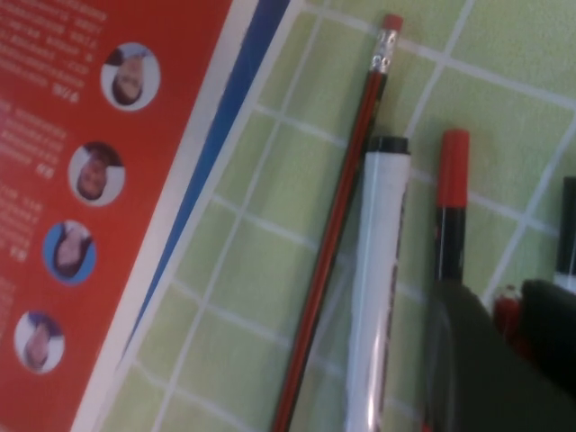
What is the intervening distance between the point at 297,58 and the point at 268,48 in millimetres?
12

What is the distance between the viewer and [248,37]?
0.202m

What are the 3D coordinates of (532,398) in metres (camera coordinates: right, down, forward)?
(0.033, 0.023, 0.071)

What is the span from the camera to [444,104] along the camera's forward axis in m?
0.195

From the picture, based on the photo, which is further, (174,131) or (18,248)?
(18,248)

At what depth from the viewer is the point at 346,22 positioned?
0.204m

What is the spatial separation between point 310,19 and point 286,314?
0.377 feet

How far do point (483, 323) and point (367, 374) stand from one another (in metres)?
0.111

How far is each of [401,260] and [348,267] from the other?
0.020 m

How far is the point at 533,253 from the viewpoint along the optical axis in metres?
0.189

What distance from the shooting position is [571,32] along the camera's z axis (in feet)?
0.595

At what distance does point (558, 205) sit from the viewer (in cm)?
18.5

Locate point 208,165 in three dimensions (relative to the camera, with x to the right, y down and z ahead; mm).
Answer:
(-29, -23, 215)

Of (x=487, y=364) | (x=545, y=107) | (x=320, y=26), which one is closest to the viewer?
(x=487, y=364)

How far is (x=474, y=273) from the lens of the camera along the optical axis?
0.639 ft

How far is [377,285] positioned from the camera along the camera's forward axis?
194mm

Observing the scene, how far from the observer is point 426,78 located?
0.644 feet

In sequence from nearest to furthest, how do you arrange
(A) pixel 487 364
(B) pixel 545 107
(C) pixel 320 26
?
(A) pixel 487 364, (B) pixel 545 107, (C) pixel 320 26

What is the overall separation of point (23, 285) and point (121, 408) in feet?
0.231

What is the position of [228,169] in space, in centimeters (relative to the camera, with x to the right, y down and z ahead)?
(-2.2, -2.1, 22.2)

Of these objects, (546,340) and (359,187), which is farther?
(359,187)

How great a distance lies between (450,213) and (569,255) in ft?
0.126

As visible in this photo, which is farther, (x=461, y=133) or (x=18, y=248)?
(x=18, y=248)
